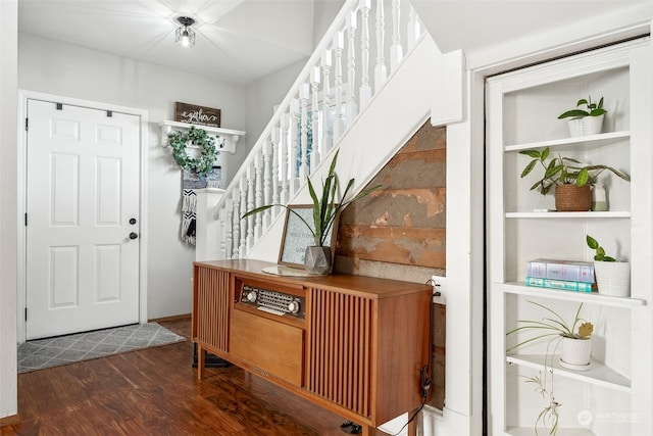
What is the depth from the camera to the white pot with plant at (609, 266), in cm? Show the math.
Opposite edges: (590, 235), (604, 295)
True size across the line of sight ≈ 22.0 cm
Apparent size = √((604 − 590)² + (295 − 235)²) = 62 px
Focal length ≈ 430 px
Distance from the camera = focal length × true size ÷ apparent size = 430 × 22.0 ÷ 62 = 152.6 cm
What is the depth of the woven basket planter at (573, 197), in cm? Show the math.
Opposite edges: (554, 197), (592, 197)
True size across the line of sight ≈ 14.3 cm
Apparent size = 592 − 554 = 38 px
Distance from the camera = focal length × true size ÷ apparent size = 430 × 14.3 ÷ 38 = 161.8 cm
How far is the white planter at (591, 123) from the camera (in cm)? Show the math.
Opposite edges: (582, 124), (603, 124)
True size across the line of sight ≈ 8.0 cm
Apparent size = 603 − 582 = 21 px
Distance from the camera = focal length × true size ÷ apparent size = 430 × 8.0 ÷ 21 = 163.8 cm
